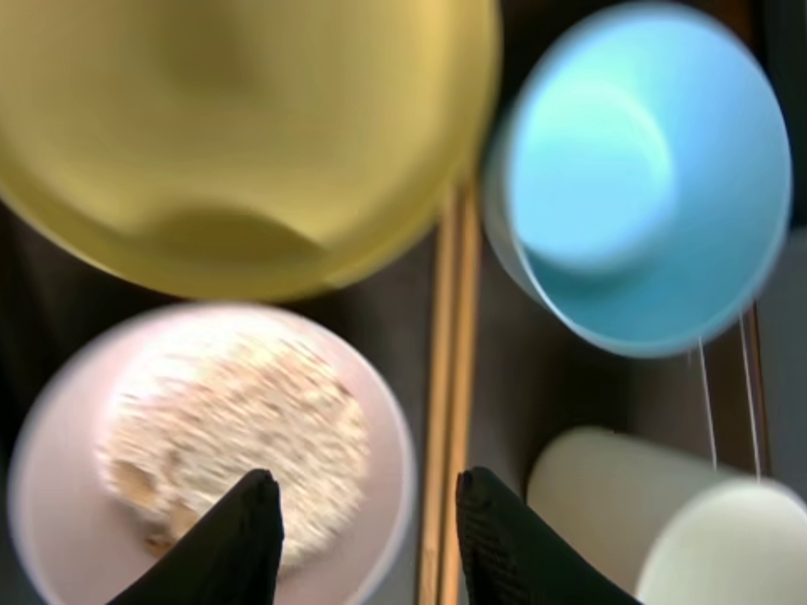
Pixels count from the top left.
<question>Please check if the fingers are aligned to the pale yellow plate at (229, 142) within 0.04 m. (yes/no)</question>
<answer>no</answer>
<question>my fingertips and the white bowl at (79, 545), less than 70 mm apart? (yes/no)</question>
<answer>no</answer>
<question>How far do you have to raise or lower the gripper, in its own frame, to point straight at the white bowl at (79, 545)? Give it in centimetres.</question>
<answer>down 8.0 cm</answer>
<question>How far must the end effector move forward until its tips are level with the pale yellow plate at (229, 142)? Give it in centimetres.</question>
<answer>approx. 13.7 cm</answer>
